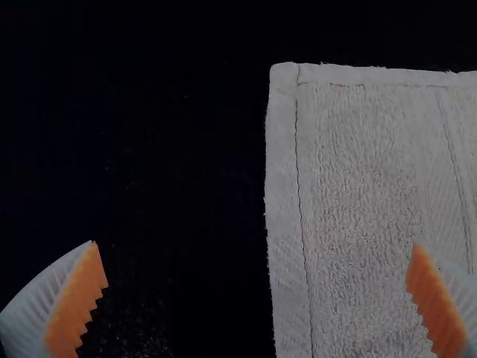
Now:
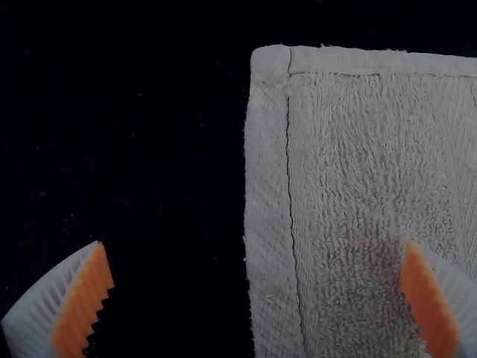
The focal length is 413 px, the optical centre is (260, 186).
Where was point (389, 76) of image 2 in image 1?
[371, 86]
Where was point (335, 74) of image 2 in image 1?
[331, 85]
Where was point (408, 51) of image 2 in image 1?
[387, 67]
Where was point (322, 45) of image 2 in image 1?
[321, 63]
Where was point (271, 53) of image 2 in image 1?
[284, 68]
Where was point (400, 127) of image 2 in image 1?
[377, 122]
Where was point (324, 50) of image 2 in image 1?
[323, 66]
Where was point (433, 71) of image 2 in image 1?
[405, 82]
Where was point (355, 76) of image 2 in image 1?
[346, 86]
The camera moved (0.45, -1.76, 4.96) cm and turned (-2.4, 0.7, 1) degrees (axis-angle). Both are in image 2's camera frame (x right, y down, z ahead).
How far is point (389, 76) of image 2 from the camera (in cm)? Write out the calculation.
Same point in image 1: (371, 86)
Lens distortion: too large to triangulate
Estimated depth ≈ 13.3 cm
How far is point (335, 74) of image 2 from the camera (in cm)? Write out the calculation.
Same point in image 1: (331, 85)
Lens distortion: too large to triangulate
Estimated depth ≈ 13.3 cm
